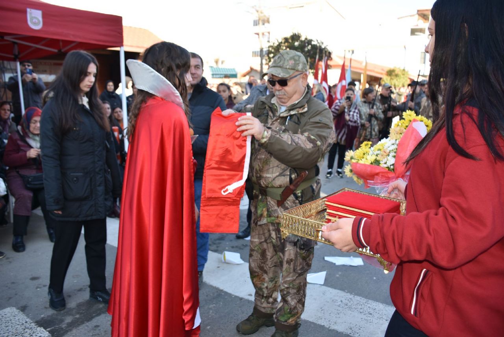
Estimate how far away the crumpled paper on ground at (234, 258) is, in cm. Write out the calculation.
Edge pixels: (222, 259), (244, 262)
Real span ≈ 26.5 cm
Apparent span = √((244 - 222)² + (262 - 259)²) = 22 px
Focal length ≈ 380 px
Depth = focal length × real span / apparent span = 380 × 26.5 / 22 = 457.7 cm
